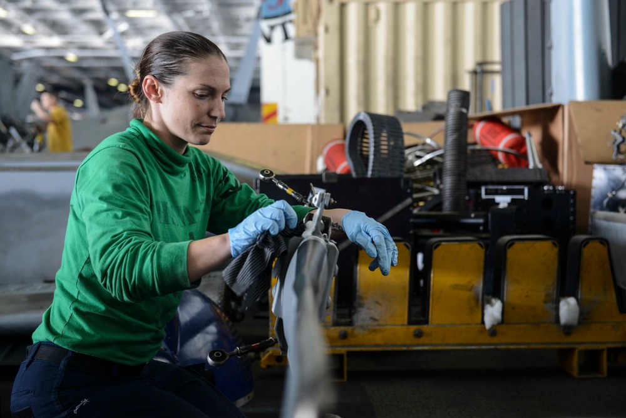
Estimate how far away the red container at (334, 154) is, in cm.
501.2
